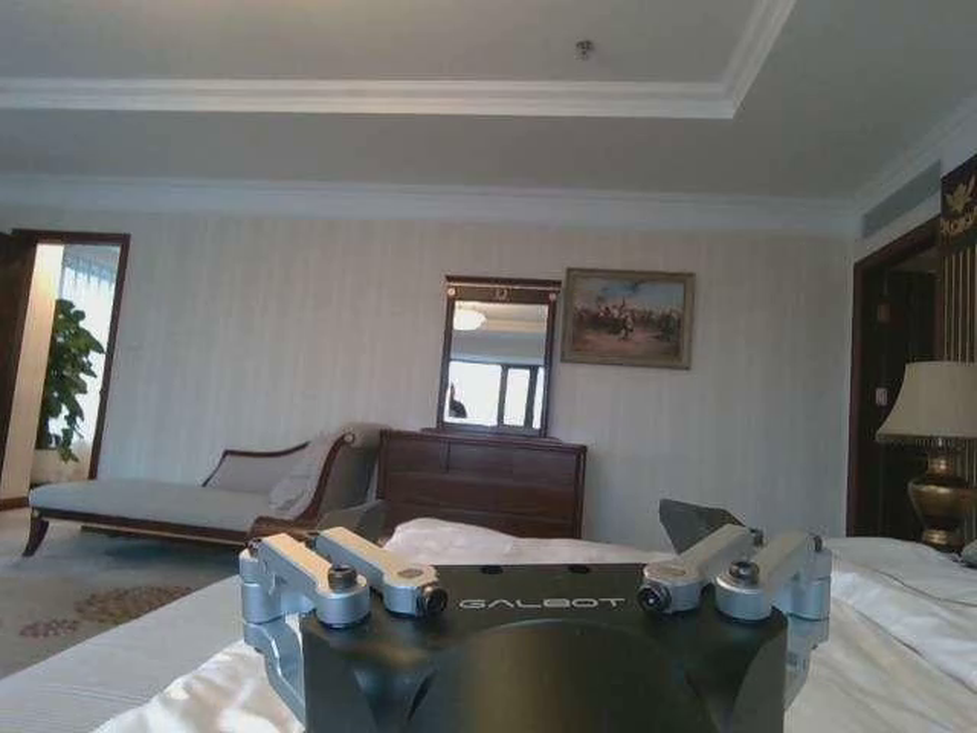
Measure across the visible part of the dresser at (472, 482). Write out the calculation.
Physical size ≈ 112.8 cm
Opposite edges: (379, 478), (582, 488)
Size in the image = √((582 − 379)² + (488 − 478)²) = 203 px
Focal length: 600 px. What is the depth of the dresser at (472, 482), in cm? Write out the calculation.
Distance from the camera = focal length × physical size ÷ size in the image = 600 × 112.8 ÷ 203 = 333.4 cm
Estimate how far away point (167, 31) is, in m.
2.72
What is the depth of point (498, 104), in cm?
294.6
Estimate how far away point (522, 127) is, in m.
3.09
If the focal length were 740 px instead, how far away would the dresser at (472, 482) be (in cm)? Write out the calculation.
Distance from the camera = focal length × physical size ÷ size in the image = 740 × 112.8 ÷ 203 = 411.2 cm
